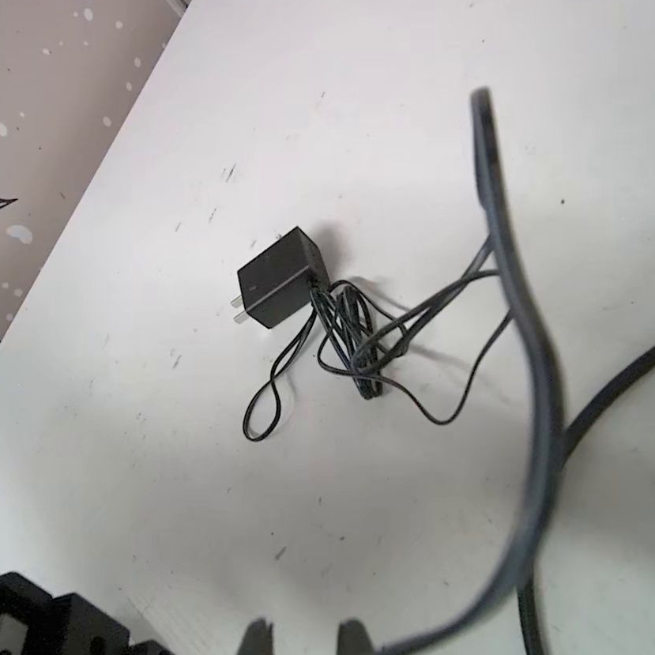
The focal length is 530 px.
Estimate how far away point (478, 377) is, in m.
0.247
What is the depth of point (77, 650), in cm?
15.3
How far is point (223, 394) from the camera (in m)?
0.338
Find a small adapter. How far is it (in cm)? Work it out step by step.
Pixel: (274, 279)
Edge pixels: (240, 311), (319, 251)
Apparent span = √((319 − 240)² + (311 − 251)²) = 99 px
True span ≈ 5.7 cm
Depth = focal length × true span ÷ apparent span = 530 × 5.7 ÷ 99 = 30.5 cm
